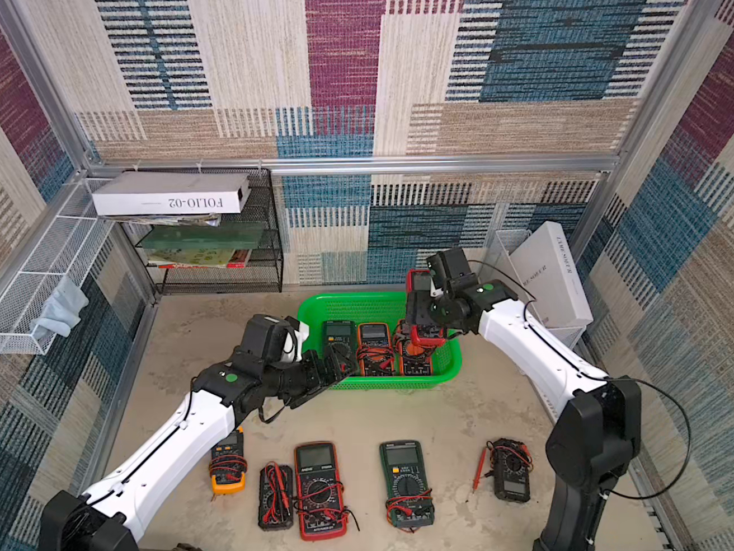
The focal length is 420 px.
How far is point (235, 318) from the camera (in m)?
1.166
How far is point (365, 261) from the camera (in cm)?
121.8
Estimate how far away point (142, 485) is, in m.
0.444
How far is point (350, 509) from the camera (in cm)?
83.4
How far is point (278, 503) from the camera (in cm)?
81.2
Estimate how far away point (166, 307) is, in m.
1.205
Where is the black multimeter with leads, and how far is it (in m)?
(275, 481), 0.839 m
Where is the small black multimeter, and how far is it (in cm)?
(501, 490), 83.3 cm
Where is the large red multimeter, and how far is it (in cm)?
(320, 501), 82.1 cm
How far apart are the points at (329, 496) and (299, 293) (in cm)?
59.6
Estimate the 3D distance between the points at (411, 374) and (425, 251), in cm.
37.8
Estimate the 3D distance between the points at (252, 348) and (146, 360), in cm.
59.4
